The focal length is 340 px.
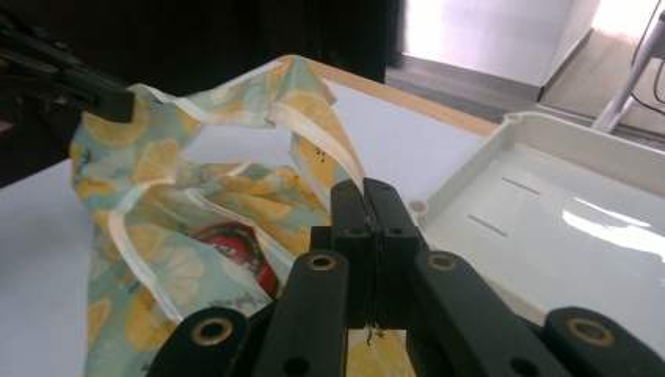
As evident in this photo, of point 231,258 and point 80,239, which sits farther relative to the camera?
point 80,239

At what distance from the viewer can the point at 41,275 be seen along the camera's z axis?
0.980 feet

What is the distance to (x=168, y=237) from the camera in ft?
0.711

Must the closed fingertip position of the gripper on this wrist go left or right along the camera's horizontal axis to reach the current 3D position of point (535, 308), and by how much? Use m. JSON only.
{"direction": "right", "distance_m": 0.112}

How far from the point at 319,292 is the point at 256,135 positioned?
38.2 cm

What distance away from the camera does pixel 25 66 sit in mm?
206

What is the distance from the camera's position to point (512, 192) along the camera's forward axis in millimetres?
314

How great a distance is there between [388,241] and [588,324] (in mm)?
38

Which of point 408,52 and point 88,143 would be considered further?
point 408,52

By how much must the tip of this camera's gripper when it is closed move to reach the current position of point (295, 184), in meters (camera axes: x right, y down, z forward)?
(-0.041, -0.010, 0.187)

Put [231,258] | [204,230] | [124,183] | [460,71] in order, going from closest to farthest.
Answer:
[231,258] < [204,230] < [124,183] < [460,71]

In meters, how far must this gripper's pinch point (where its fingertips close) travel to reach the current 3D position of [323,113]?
0.054

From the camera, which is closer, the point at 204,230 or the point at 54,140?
the point at 204,230

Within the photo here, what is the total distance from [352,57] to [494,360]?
156.7 centimetres

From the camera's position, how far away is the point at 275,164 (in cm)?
37.8

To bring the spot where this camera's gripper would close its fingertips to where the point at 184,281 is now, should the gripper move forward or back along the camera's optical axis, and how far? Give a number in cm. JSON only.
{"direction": "forward", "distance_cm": 8.1}

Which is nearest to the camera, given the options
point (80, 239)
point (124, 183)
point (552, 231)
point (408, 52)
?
point (124, 183)

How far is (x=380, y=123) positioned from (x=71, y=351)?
1.188 ft

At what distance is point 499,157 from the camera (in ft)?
1.142

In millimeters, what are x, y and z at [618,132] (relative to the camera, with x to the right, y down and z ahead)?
(1118, -215, 1318)

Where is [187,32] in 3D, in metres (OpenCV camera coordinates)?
(-0.486, -0.524, 1.140)

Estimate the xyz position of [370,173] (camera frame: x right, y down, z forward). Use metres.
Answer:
(0.041, -0.015, 0.356)

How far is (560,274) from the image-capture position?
0.832ft

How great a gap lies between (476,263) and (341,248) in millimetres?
222

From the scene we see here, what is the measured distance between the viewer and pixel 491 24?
1483 millimetres

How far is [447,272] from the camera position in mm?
67

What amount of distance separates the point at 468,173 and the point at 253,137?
0.252 metres
